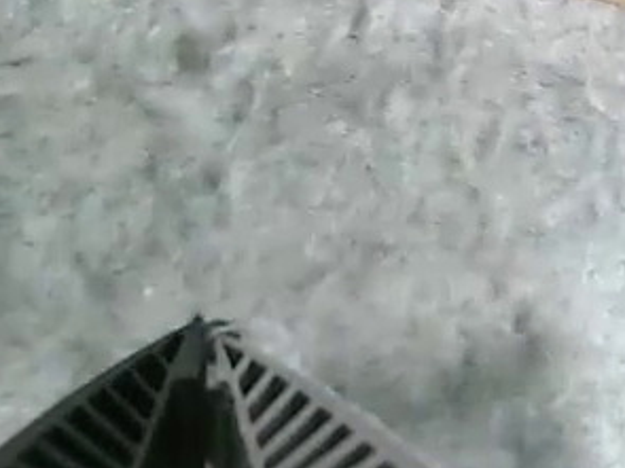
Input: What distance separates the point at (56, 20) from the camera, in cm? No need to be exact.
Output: 16
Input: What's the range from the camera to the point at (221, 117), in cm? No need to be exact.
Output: 17
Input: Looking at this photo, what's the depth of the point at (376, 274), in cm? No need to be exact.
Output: 19
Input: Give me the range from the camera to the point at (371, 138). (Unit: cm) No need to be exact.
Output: 19
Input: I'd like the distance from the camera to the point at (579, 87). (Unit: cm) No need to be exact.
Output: 22
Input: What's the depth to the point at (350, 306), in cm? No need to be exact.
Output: 18
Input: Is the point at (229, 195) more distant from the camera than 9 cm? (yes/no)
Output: yes
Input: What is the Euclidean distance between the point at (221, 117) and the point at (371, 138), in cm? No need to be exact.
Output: 3
